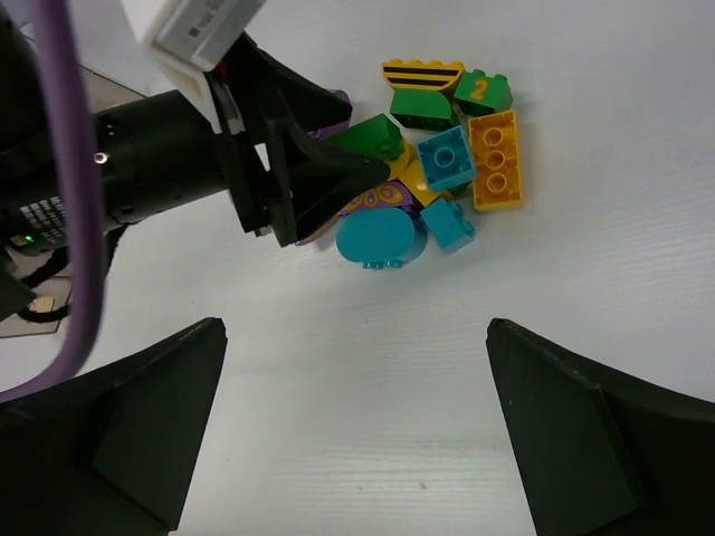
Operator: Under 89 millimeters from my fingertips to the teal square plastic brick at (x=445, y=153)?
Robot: no
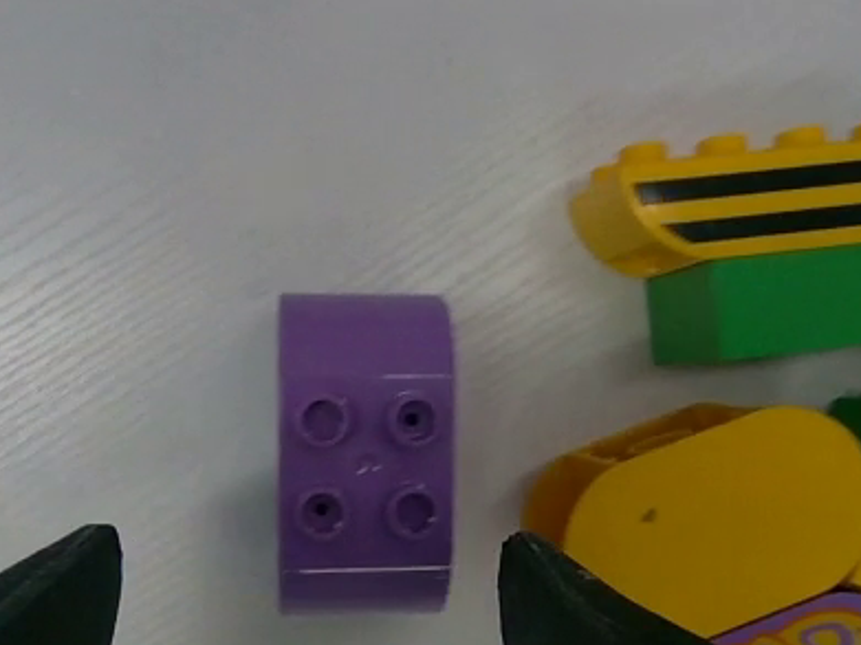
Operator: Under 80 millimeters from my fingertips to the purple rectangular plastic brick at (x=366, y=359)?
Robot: yes
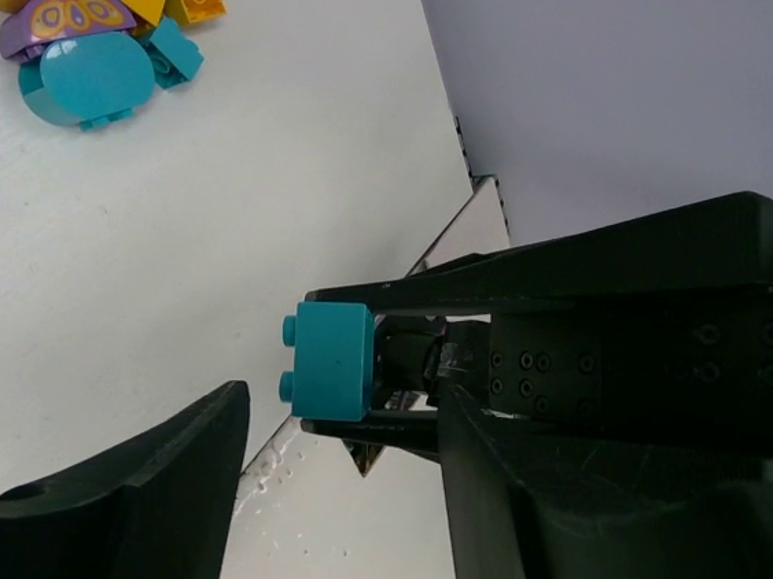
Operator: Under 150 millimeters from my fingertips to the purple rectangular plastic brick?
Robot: no
